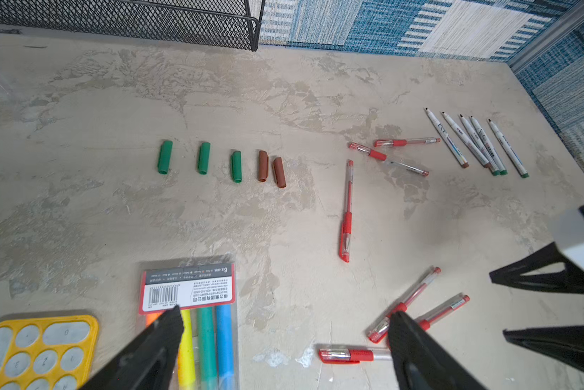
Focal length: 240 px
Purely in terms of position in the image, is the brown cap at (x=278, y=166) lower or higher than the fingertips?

Higher

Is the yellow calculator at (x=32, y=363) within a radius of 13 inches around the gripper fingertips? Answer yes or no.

Yes

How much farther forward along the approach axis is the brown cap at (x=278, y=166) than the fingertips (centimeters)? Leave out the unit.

25.5

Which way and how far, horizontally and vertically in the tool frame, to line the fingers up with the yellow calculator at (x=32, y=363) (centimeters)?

left by 21.6, down by 12.6

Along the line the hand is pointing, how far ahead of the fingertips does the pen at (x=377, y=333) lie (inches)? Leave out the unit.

4.7

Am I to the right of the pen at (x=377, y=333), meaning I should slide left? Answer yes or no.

No

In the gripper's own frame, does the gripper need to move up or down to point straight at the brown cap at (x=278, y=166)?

down

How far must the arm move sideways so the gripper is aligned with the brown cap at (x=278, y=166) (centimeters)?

left by 1.3

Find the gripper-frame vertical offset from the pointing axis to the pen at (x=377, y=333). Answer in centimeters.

down by 18.4

